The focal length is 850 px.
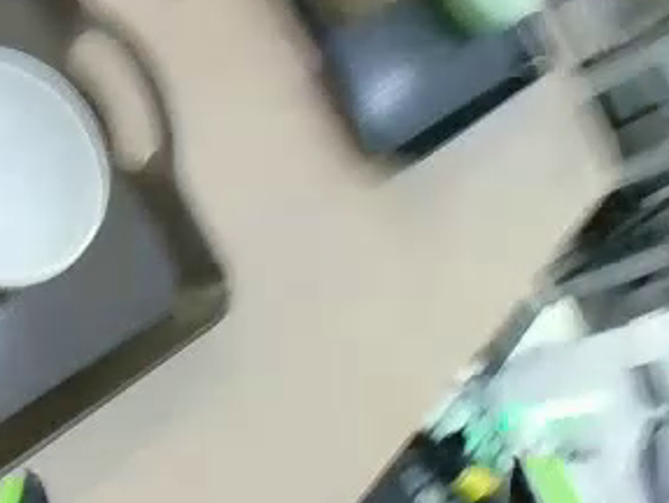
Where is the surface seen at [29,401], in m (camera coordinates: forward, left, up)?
(0.398, 0.152, -0.075)

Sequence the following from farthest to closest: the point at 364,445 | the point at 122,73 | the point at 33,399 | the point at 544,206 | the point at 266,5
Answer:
the point at 544,206, the point at 266,5, the point at 364,445, the point at 122,73, the point at 33,399

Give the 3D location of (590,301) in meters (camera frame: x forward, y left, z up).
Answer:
(2.894, -0.906, -0.178)

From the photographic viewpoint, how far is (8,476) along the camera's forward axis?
391 millimetres

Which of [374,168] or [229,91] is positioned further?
[374,168]

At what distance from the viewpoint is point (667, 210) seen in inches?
95.61

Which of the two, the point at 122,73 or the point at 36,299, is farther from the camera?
the point at 122,73

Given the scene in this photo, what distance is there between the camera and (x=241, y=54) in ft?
1.958

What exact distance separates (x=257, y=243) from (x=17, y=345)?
0.635 feet

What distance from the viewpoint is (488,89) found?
0.846 metres

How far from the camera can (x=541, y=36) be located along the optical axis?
0.976 meters

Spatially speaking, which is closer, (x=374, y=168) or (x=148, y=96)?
(x=148, y=96)

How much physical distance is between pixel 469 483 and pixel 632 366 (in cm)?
23.8

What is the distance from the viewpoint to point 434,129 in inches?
29.03

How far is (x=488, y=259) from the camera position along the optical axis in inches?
29.75

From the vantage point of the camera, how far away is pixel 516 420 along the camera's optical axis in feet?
3.117

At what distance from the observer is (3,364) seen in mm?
395

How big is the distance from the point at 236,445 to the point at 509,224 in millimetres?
412

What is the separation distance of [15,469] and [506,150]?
0.616m

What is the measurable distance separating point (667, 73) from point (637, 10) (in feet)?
5.426

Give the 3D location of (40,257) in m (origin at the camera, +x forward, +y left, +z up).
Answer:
(0.386, 0.140, -0.003)

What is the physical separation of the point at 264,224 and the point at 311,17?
0.185 meters

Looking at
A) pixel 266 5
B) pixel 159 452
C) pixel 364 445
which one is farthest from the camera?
pixel 266 5
